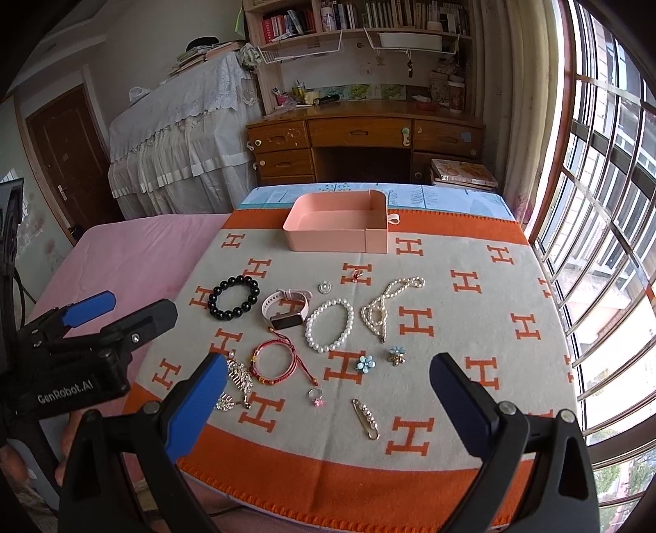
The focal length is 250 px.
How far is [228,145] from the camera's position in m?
1.161

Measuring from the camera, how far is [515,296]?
1.025 feet

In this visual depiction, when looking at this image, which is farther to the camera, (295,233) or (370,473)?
(295,233)

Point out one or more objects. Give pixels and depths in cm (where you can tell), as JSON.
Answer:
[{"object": "pink box", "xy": [337, 225]}, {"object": "pin", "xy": [365, 418], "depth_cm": 24.5}]

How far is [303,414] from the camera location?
25.6 cm

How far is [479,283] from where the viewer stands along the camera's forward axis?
341mm

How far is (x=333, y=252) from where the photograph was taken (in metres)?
0.426

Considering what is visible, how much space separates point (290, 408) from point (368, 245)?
0.272m

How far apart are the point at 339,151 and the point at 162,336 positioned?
1443mm

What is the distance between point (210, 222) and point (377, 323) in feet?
2.394

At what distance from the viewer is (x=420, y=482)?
18.5 cm

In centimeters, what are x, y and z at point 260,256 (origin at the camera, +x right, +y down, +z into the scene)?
(-12.5, -4.7, 44.6)

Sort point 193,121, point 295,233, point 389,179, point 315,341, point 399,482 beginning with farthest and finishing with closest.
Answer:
point 389,179, point 193,121, point 295,233, point 315,341, point 399,482

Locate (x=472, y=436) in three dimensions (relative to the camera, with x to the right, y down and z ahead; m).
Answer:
(0.050, 0.054, 0.065)

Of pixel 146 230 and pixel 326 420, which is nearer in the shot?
pixel 326 420

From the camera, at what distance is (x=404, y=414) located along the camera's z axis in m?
0.241

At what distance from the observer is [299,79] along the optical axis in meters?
1.239

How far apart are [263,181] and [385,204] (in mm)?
1130
